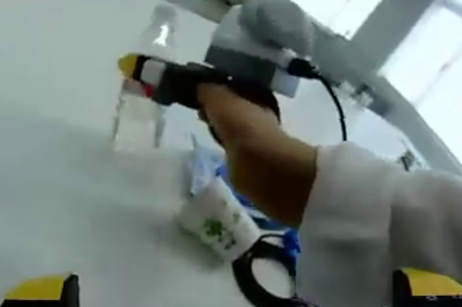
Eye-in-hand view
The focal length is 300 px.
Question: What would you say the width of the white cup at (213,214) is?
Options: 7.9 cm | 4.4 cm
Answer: 7.9 cm

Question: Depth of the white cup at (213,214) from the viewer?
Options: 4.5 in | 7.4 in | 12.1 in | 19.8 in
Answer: 12.1 in

